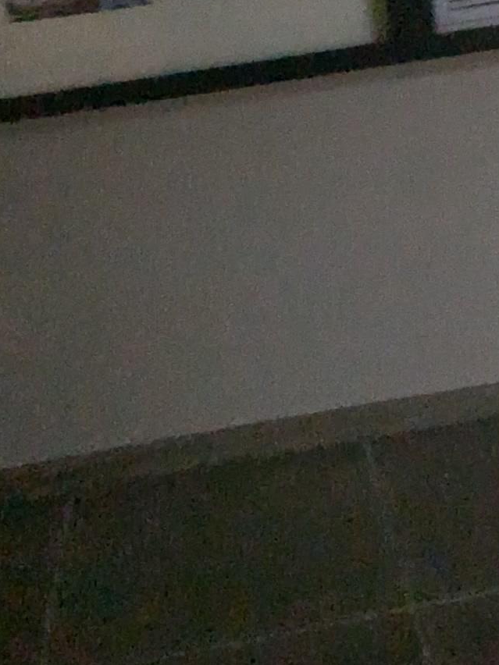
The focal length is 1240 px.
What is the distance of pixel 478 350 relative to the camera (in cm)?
292

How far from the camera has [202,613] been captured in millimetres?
2429

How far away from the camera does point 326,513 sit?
2.67 metres

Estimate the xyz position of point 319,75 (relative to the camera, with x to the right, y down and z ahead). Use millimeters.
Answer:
(150, -554, 2647)

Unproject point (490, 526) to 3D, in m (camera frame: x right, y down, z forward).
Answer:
(0.48, 0.39, 2.53)

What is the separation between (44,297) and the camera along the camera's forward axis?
111 inches

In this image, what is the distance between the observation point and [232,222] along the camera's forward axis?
2.77 meters

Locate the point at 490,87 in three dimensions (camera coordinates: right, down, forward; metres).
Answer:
(0.53, -0.54, 2.68)

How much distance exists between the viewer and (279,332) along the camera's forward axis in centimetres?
288

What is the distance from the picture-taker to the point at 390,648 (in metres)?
2.25

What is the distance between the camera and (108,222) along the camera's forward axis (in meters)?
2.76

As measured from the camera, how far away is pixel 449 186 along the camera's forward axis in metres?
2.76
